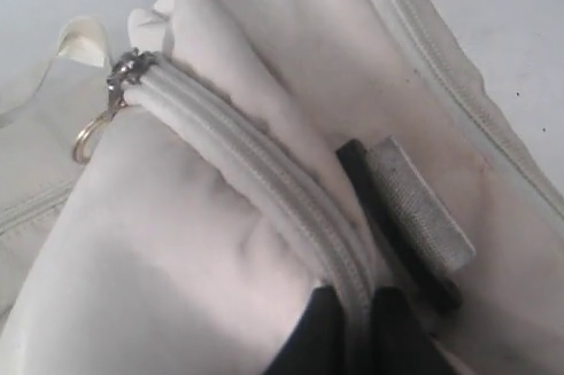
Prompt: Fingertips: closer than 2 inches to the zipper teeth seen at (309, 215)? Write 1 for yes and 0 for no.
Response: 1

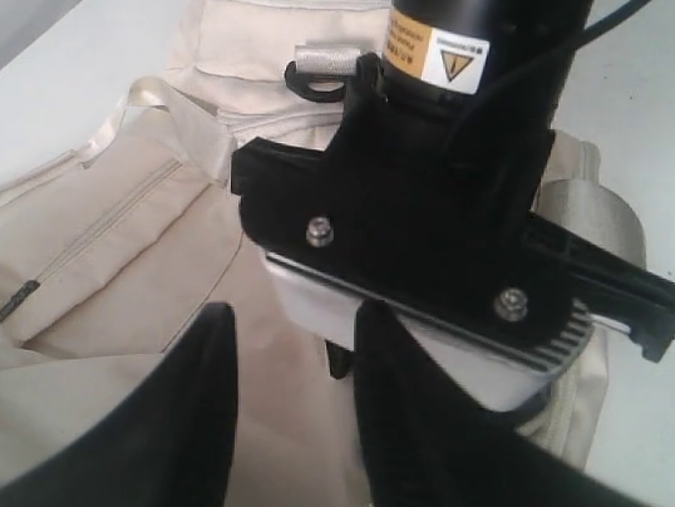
Prompt: Fingertips: closer than 22 inches to the zipper teeth seen at (98, 229)? Write 1 for yes and 0 for no.
Response: 1

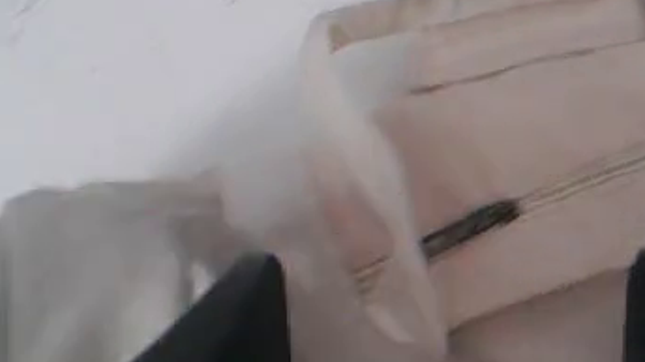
Prompt: Fingertips: closer than 30 inches to the zipper teeth seen at (621, 165)? Write 1 for yes and 0 for no.
Response: 1

